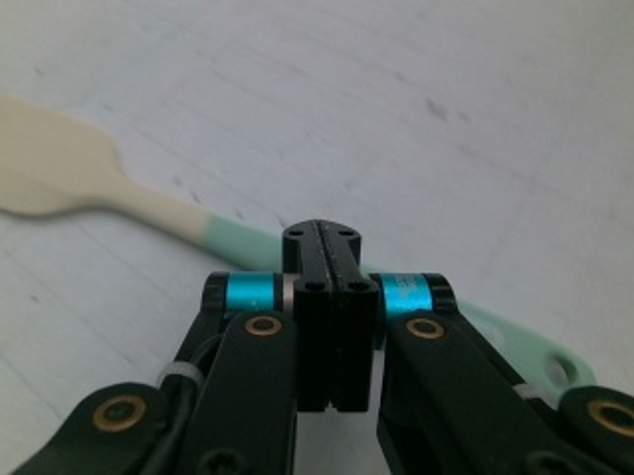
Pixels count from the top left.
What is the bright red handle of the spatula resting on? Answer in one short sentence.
The spatula's handle is mint green, not red, and it rests on a pale whitish-grey surface.
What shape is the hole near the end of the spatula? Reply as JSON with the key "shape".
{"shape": "rounded oval"}
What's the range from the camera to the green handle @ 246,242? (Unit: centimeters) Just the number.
12.8
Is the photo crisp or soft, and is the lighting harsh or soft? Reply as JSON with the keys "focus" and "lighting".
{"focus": "soft", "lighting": "soft"}
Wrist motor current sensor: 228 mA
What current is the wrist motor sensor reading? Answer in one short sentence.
The wrist motor current sensor reads 228 mA.
